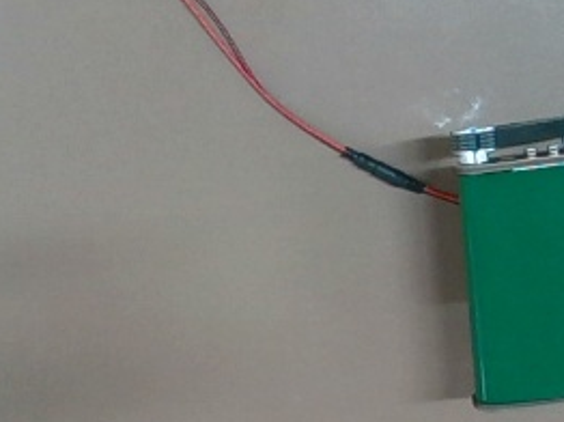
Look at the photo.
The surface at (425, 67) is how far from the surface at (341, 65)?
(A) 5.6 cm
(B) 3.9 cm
A
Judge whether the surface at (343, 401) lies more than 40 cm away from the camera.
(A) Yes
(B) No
A
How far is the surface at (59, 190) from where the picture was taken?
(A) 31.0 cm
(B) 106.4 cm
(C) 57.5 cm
C
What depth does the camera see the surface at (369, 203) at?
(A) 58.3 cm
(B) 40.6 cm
A
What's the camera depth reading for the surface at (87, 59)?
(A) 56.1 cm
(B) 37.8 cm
A
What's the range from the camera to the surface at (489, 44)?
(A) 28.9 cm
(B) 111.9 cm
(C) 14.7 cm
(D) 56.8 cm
D
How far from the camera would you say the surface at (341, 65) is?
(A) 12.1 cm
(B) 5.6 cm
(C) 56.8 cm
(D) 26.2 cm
C
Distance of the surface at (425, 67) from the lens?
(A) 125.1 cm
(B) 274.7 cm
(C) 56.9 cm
C
